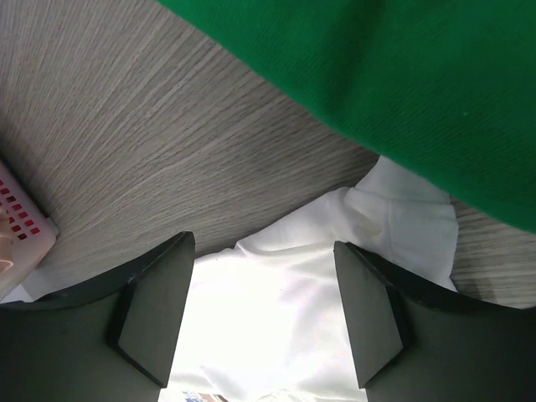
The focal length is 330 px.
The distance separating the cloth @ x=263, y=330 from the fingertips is 4 inches.
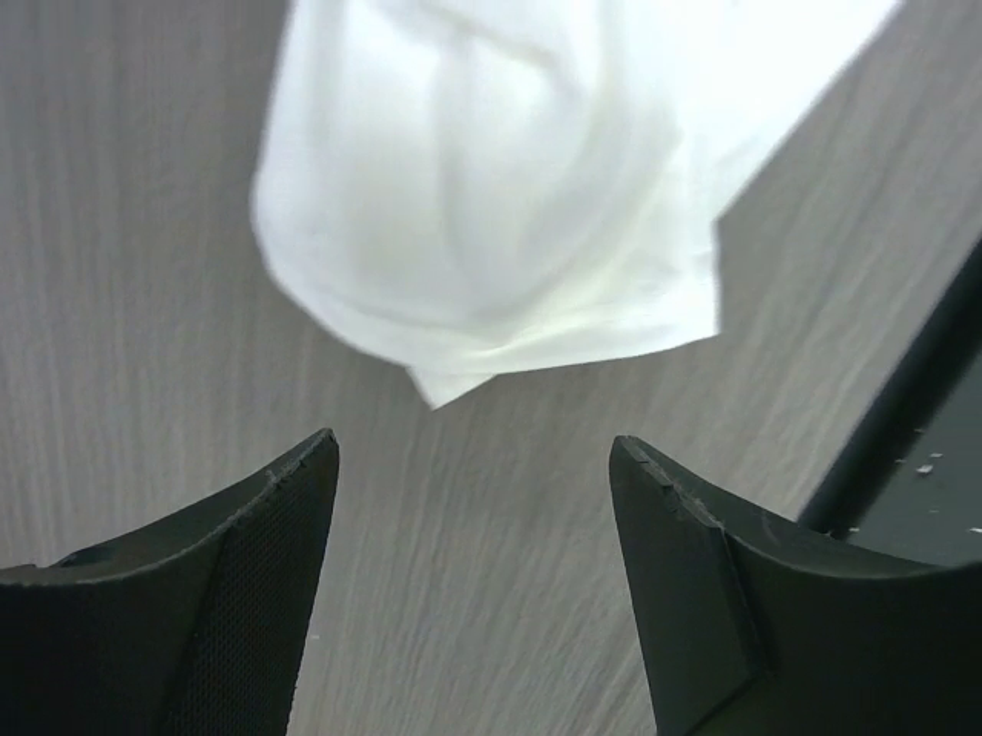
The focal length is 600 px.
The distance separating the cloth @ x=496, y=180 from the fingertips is 3 inches.
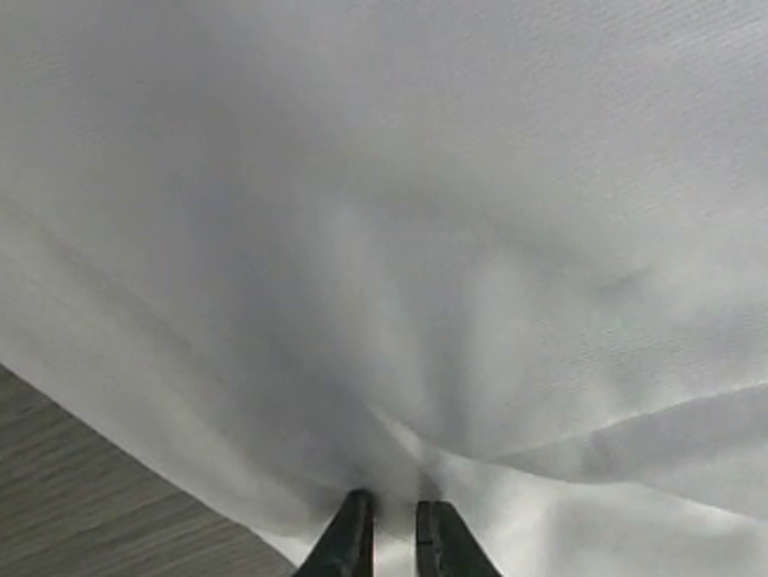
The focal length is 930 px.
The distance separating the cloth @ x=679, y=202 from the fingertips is 3 inches.
